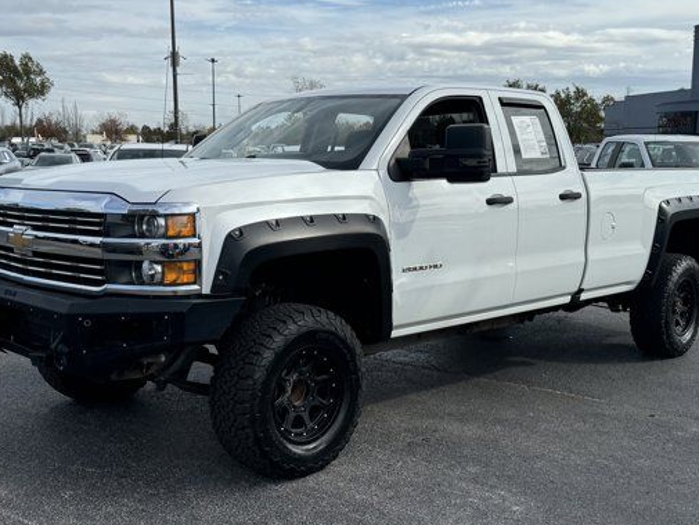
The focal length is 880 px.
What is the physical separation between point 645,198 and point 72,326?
4.38 metres

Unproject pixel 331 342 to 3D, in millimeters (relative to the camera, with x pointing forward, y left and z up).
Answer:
(4409, 90, -401)

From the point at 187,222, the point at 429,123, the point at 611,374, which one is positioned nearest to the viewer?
the point at 187,222

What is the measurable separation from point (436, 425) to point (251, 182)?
2.00 metres

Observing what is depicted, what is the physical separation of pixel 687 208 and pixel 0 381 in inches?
206

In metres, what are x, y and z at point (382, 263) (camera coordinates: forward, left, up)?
(4.61, -0.17, -0.01)

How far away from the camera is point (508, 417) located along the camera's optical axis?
5.46 m

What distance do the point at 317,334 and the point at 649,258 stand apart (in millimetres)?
3423

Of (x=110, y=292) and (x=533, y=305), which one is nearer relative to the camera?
(x=110, y=292)

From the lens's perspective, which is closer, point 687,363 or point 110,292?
point 110,292

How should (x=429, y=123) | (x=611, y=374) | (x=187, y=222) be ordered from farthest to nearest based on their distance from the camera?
1. (x=611, y=374)
2. (x=429, y=123)
3. (x=187, y=222)

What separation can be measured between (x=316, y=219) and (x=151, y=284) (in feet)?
2.92

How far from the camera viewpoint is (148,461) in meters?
4.55

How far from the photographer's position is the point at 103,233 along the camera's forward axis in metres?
3.97

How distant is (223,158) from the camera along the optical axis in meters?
5.42

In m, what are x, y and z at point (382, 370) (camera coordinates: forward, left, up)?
(6.59, -0.25, -0.80)

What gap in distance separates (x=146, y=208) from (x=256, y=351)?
2.75 feet

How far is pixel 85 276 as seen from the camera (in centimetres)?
408

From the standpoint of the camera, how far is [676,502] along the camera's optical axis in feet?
13.7

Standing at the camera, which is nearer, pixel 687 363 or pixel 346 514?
pixel 346 514

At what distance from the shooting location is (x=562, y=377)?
255 inches

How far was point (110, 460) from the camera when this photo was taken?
4562 mm

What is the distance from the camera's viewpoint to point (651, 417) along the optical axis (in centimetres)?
552
